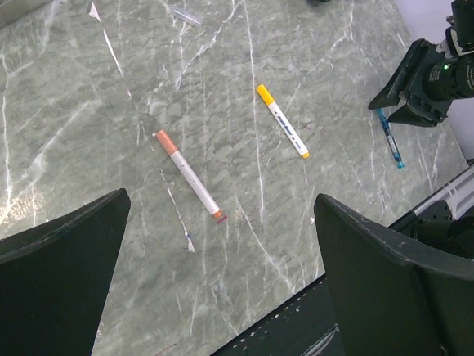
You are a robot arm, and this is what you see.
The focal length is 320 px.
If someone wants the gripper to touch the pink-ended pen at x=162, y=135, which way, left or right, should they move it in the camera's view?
Left.

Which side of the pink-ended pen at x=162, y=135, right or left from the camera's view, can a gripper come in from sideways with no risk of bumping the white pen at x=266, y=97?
Left.

